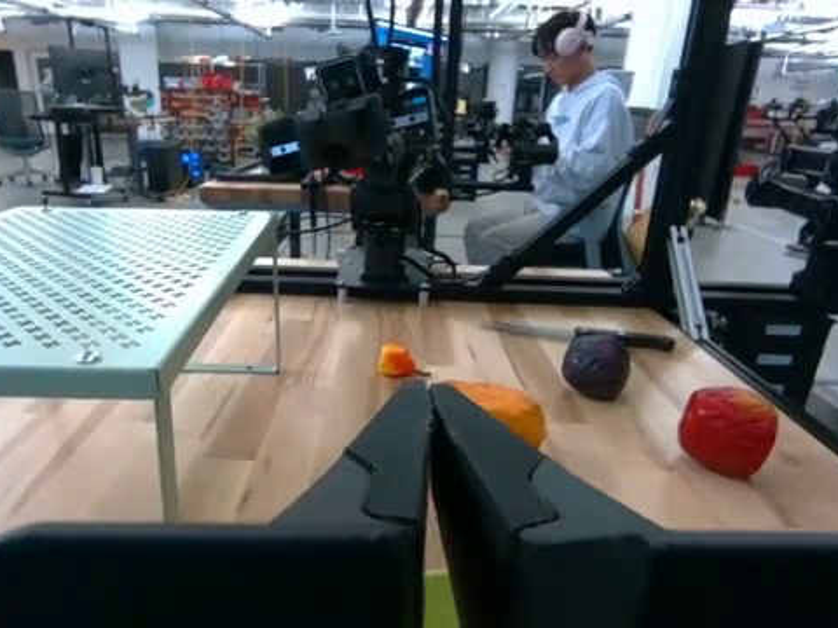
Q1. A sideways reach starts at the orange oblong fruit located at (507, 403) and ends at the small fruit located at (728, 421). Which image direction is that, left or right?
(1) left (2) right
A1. 2

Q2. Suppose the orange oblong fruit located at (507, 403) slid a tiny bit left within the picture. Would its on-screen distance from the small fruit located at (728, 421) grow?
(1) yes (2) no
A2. 1

